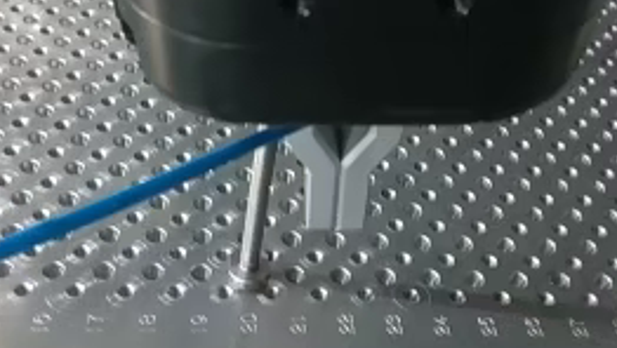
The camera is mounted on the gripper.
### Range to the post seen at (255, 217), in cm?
27.3 centimetres.

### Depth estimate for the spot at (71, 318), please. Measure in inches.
10.8 inches.

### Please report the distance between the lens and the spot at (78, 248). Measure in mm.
300 millimetres.

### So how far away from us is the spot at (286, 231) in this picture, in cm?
32.2 centimetres.

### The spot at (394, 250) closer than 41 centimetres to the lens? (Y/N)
Y.

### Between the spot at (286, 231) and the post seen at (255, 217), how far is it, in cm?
5.1 centimetres.

